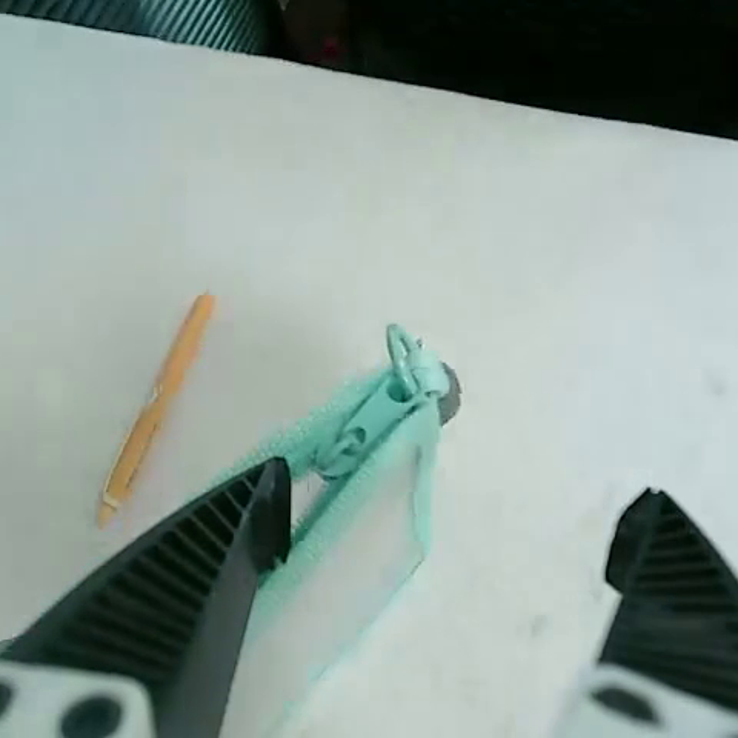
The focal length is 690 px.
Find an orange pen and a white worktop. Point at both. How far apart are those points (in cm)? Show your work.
Orange pen: at (157, 406), depth: about 37.3 cm
White worktop: at (2, 185), depth: about 44.0 cm
Gap across the image: about 17.7 cm
Depth gap = 44.0 - 37.3 = 6.7 cm
Distance = sqrt(gap across the image^2 + depth gap^2) = sqrt(17.7^2 + 6.7^2) = 18.9 cm
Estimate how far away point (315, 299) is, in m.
0.387
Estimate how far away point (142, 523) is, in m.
0.355
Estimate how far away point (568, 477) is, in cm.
33.8
